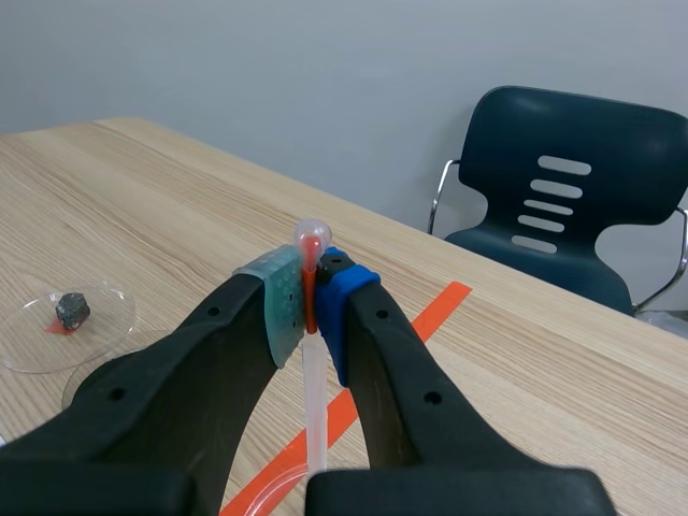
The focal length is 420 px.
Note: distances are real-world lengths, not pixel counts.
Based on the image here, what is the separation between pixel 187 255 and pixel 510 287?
1.019 ft

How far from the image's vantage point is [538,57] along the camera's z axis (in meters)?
0.87

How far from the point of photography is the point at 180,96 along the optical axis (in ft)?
3.13

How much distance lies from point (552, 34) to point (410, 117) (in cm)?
32.8

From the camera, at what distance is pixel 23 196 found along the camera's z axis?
471 millimetres

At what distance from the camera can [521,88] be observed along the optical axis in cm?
87.5

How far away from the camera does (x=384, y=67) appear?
922 mm

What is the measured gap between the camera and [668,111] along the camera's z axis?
2.599 feet

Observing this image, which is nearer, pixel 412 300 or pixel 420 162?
pixel 412 300

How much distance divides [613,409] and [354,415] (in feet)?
0.59

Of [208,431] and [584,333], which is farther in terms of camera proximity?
[584,333]

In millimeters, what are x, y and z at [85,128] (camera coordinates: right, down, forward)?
(-431, -207, 675)

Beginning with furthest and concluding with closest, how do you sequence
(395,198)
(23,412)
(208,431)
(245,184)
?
(395,198) > (245,184) > (23,412) > (208,431)

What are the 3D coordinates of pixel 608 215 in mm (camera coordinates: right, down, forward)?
(549, -86, 885)

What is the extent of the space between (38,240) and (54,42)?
2.326ft

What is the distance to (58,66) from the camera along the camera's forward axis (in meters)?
0.89

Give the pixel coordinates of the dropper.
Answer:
(313, 388)

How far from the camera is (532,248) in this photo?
1.00 m
